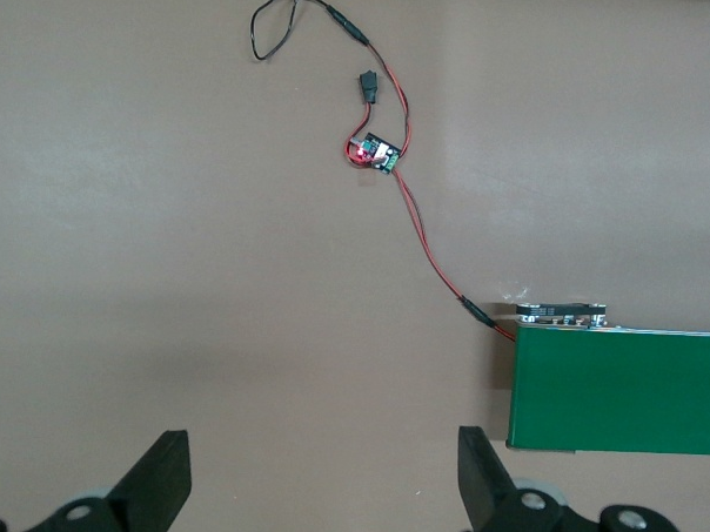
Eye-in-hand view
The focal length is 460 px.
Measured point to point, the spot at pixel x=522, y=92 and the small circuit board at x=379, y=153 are 20.2 centimeters apart.
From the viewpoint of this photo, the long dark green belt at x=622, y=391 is 54.4 centimeters away.
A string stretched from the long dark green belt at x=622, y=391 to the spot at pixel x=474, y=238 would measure 25.6 centimeters.
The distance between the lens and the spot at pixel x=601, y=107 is 58.6 centimeters.
